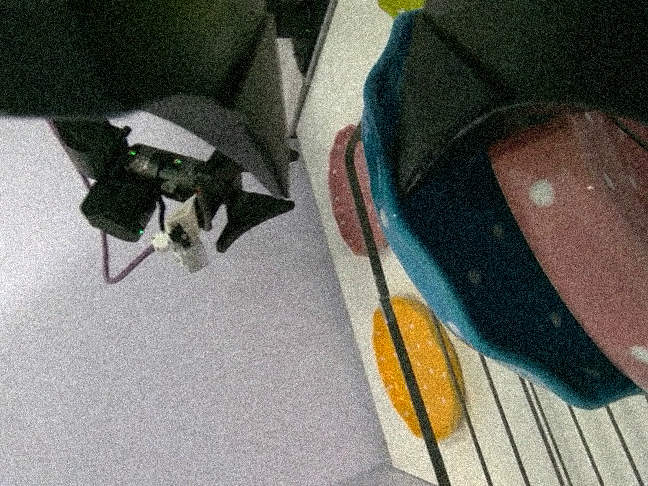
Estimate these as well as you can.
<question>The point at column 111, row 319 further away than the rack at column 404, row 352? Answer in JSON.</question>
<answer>{"estimate": true}</answer>
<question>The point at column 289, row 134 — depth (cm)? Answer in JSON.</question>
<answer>{"estimate_cm": 91.4}</answer>
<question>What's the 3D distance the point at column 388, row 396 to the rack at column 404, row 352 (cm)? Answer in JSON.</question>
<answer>{"estimate_cm": 36.9}</answer>
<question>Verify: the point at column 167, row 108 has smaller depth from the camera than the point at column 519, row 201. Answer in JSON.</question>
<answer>{"estimate": true}</answer>
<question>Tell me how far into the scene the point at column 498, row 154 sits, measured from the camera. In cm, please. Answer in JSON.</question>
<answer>{"estimate_cm": 9.9}</answer>
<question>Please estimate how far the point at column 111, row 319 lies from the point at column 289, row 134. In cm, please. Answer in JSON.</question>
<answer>{"estimate_cm": 53.3}</answer>
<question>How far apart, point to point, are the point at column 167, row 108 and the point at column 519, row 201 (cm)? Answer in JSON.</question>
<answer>{"estimate_cm": 8.2}</answer>
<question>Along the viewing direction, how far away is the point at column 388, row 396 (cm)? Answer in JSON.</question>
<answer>{"estimate_cm": 65.8}</answer>
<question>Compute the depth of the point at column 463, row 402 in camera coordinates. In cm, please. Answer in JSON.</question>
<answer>{"estimate_cm": 45.3}</answer>
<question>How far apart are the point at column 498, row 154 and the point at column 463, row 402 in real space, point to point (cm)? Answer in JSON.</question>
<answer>{"estimate_cm": 42.6}</answer>
